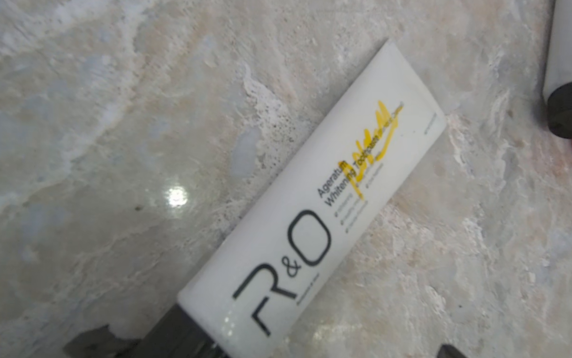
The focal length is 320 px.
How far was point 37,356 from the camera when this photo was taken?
0.090m

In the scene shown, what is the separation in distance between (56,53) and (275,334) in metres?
0.111

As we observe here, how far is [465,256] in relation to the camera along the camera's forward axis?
0.518 feet

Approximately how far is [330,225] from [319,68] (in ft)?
0.205

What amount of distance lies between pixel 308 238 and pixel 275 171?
0.027m

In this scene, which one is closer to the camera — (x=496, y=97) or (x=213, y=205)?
(x=213, y=205)

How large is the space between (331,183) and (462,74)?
0.351 feet

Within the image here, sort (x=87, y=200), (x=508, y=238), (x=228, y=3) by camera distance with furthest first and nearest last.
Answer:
(x=508, y=238) → (x=228, y=3) → (x=87, y=200)

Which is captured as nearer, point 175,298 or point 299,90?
point 175,298

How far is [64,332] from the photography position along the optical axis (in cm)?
9.3

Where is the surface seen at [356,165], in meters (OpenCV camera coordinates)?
(0.029, -0.005, 0.133)

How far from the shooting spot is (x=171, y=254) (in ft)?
0.348

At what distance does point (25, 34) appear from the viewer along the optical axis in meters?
0.097

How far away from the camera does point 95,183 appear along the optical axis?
0.100 meters

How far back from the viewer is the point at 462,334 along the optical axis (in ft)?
0.496

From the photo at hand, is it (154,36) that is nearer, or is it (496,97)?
(154,36)

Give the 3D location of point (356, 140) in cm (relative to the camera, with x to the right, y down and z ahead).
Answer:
(3.0, -1.5, 13.4)

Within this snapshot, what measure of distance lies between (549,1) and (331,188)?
0.224 meters

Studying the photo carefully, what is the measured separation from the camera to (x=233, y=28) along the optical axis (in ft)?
0.405

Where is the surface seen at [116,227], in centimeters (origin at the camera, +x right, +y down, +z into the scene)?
(-5.3, 1.4, 10.1)

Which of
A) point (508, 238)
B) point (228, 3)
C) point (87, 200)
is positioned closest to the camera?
point (87, 200)

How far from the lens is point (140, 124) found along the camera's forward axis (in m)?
0.107

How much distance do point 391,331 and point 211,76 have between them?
0.121m
